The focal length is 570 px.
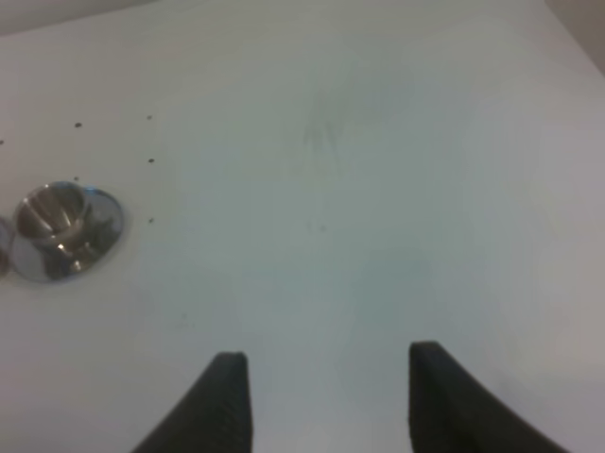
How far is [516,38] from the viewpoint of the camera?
427 millimetres

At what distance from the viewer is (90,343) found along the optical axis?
11.86 inches

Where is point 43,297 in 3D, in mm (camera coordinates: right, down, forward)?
(-145, 38, 323)

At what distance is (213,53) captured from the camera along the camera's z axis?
45.7cm

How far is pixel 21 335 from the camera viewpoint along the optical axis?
309 mm

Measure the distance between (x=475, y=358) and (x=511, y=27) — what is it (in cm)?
28.0

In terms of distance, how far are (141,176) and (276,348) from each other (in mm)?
160

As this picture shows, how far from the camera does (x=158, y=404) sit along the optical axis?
0.275m

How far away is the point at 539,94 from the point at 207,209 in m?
0.233

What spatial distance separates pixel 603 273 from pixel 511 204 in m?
0.061

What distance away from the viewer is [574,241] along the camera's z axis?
309 millimetres

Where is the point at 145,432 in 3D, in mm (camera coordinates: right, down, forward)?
(-72, 94, 267)

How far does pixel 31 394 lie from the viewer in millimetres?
286

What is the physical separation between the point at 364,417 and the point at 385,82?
9.65 inches

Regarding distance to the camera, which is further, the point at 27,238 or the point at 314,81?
the point at 314,81

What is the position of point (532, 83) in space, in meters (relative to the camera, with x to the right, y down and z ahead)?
(0.159, -0.100, 0.393)

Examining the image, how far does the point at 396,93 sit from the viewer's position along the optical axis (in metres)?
0.401

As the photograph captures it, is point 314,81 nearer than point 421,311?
No

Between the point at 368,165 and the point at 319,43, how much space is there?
140 mm

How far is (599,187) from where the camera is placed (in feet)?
1.084

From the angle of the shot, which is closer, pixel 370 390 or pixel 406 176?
pixel 370 390
